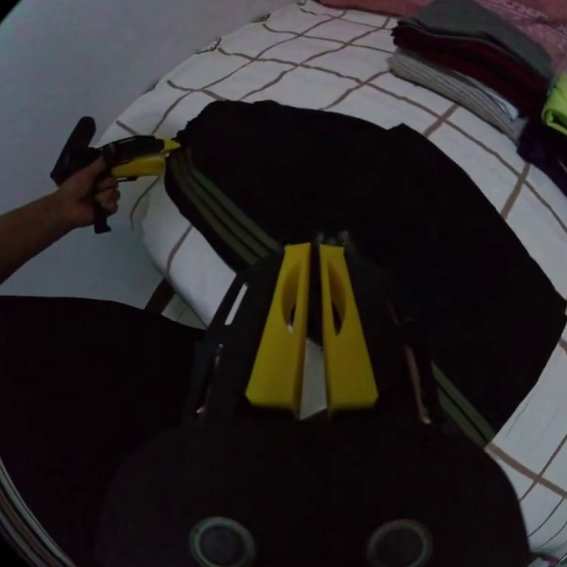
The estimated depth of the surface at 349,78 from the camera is 34.8 centimetres.
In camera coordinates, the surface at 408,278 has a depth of 23.0 centimetres.
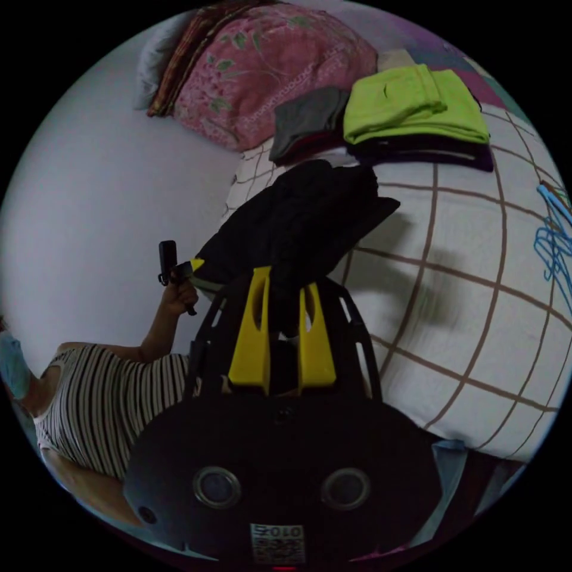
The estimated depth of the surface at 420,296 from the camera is 27.2 centimetres.
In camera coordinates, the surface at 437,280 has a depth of 24.8 centimetres.
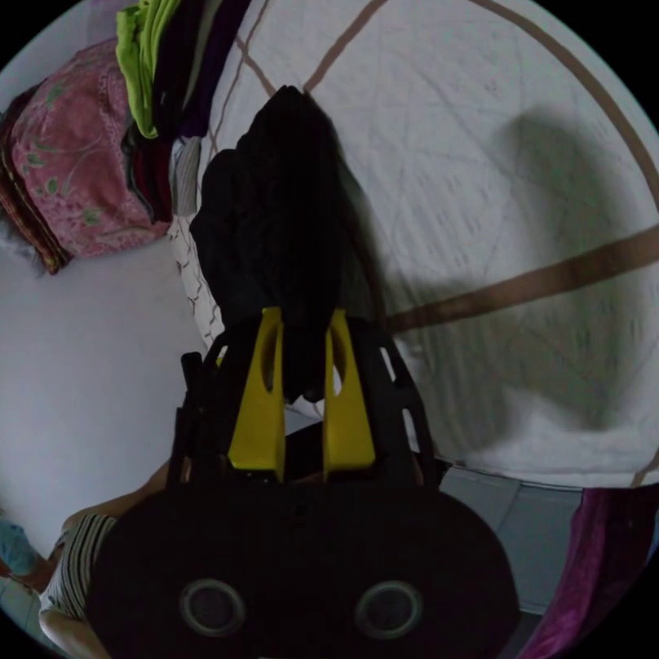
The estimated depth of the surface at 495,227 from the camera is 8.1 centimetres.
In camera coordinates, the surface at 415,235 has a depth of 11.6 centimetres.
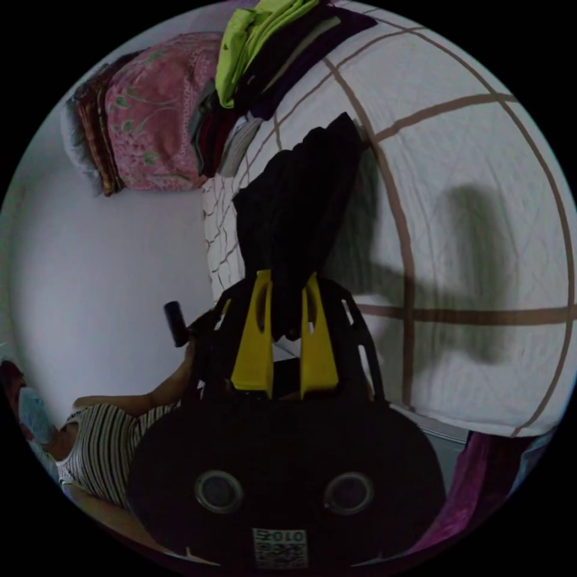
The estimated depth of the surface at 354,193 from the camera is 16.7 centimetres.
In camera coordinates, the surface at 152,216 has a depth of 80.9 centimetres.
